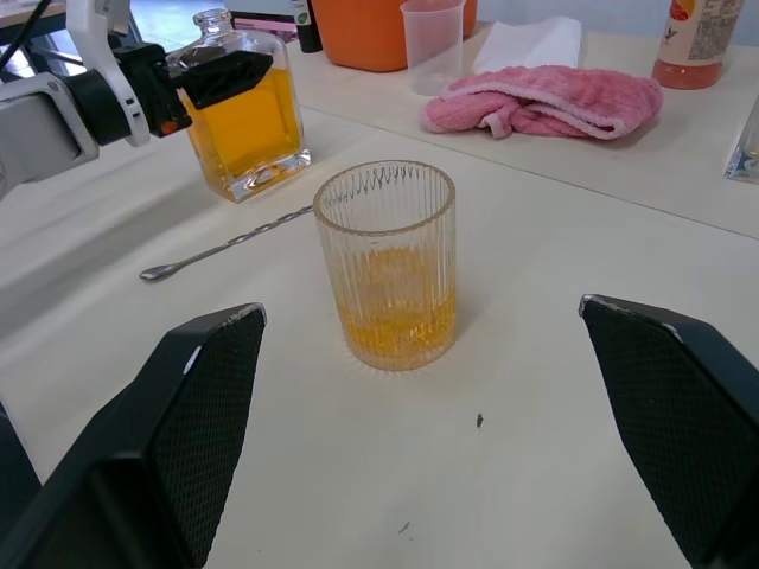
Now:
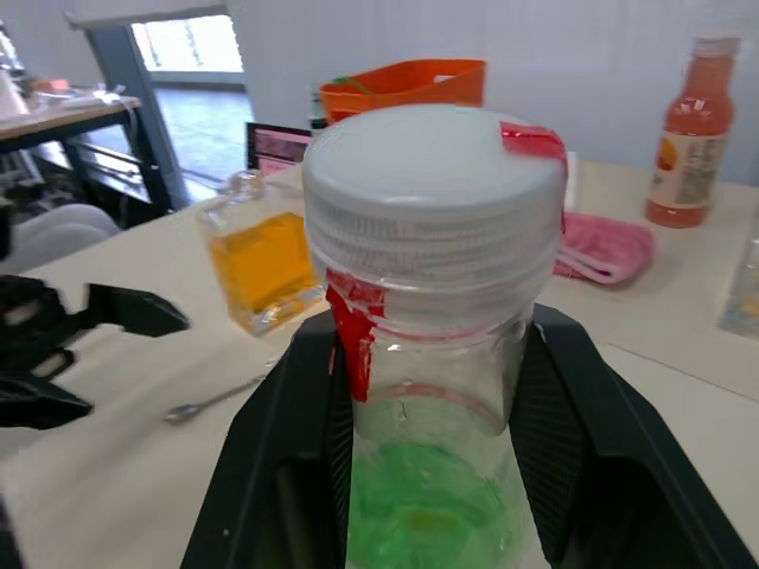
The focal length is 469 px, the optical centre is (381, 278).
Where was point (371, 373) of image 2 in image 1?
moved
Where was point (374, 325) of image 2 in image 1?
moved
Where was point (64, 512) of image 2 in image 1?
[40, 361]
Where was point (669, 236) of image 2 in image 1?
[678, 97]
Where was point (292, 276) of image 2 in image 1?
[271, 136]
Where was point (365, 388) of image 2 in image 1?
moved
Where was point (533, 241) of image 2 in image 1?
moved
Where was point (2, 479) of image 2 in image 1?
out of view
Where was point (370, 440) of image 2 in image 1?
moved
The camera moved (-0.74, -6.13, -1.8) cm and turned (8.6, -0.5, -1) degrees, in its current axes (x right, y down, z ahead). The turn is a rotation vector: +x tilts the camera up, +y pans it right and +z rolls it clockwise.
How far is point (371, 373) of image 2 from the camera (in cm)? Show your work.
In image 1: it moved, so can't triangulate
Estimated depth ≈ 7.3 cm
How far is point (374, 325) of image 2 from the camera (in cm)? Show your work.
In image 1: it moved, so can't triangulate
Estimated depth ≈ 6.7 cm
